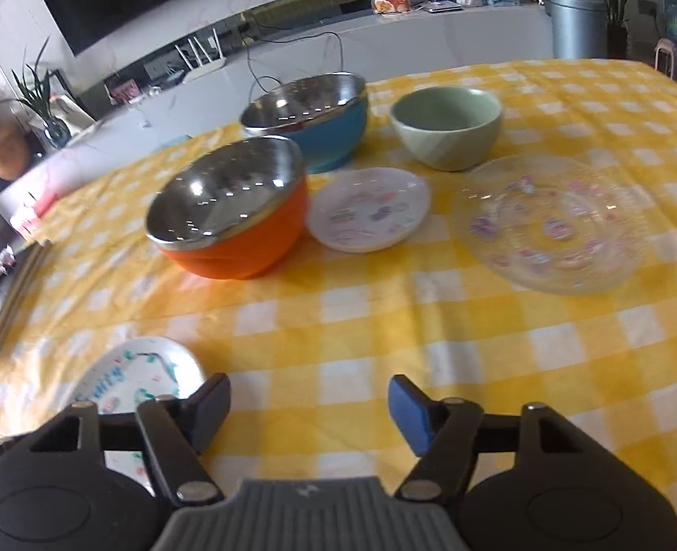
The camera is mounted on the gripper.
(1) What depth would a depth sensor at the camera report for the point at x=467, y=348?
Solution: Depth: 20.7cm.
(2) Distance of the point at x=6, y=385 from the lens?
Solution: Roughly 28.8cm from the viewpoint.
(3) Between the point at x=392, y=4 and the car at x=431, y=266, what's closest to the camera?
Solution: I can't spot any car.
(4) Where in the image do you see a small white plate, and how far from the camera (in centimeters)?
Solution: x=367, y=210, 30.8cm
